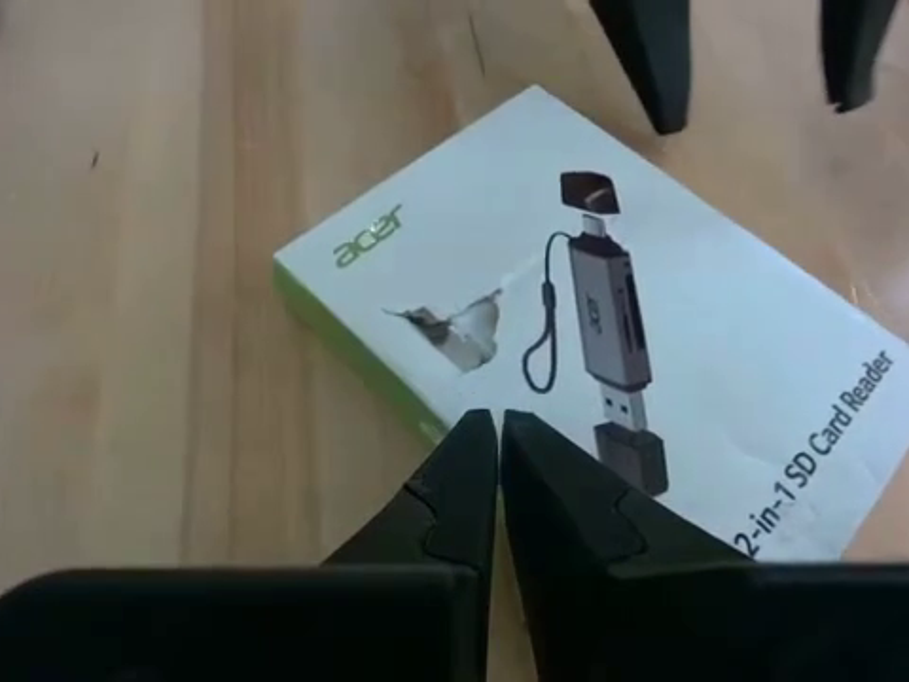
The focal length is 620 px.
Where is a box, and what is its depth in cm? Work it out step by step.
Location: (784, 404)
Edges: (376, 187), (858, 523)
Span in pixels = sqrt((858 - 376)**2 + (523 - 187)**2) = 588 px
True span ~ 11.3 cm
Distance from the camera = focal length * true span / span in pixels = 620 * 11.3 / 588 = 11.9 cm
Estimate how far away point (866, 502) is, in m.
0.105
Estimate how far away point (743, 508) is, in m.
0.103
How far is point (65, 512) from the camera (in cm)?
10.7
